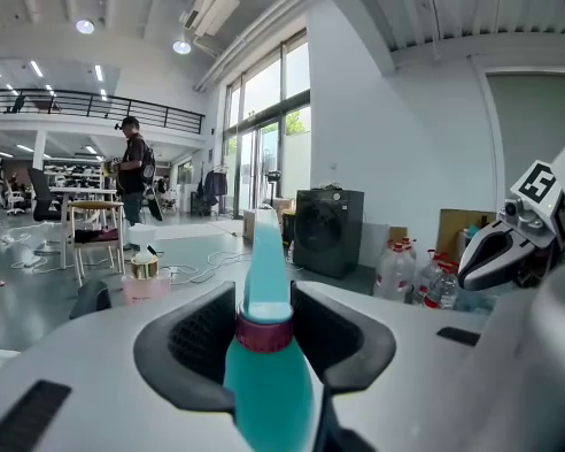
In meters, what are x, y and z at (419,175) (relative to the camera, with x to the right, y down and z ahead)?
(1.614, -0.526, 1.719)

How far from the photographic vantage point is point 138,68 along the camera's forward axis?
3.115 meters

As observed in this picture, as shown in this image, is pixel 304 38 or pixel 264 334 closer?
pixel 264 334

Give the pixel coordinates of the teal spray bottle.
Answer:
(265, 396)

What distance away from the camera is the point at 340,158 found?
2.337 m

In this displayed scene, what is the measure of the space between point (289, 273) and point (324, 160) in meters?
1.713

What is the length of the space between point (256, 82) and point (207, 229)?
4.192m

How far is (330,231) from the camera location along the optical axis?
69.87 inches

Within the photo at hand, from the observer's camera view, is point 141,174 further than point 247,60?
No

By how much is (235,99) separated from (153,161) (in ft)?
14.590

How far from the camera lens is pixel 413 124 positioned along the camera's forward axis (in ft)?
5.325

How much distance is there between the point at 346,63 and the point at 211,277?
11.213ft

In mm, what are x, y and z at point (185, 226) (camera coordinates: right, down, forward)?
(-2160, 50, 3555)

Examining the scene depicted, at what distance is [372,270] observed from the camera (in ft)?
6.452

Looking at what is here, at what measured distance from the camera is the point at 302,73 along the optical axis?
2.815m

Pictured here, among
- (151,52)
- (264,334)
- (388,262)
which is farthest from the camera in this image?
(151,52)

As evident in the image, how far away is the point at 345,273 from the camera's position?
1813 mm

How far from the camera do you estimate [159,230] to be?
9.498ft
